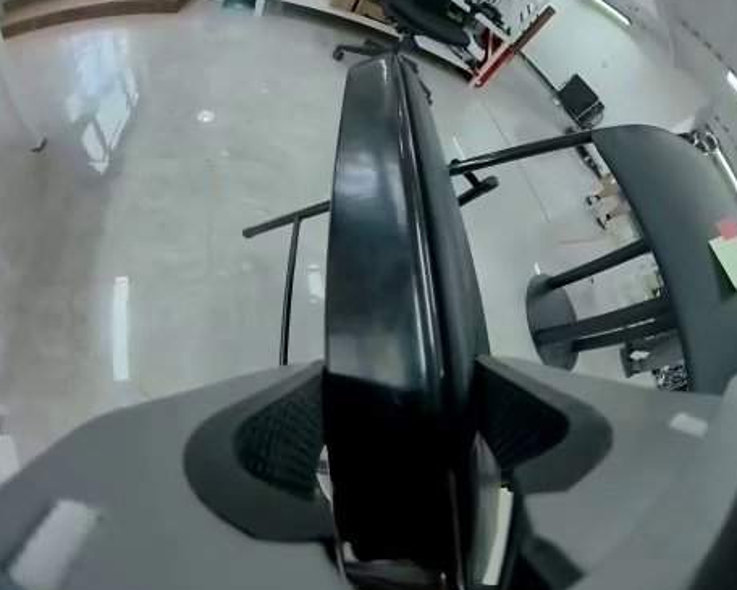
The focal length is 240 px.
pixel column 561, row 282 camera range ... 44.2 inches
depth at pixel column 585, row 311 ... 53.2 inches
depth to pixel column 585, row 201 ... 82.4 inches
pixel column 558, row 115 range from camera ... 110.3 inches
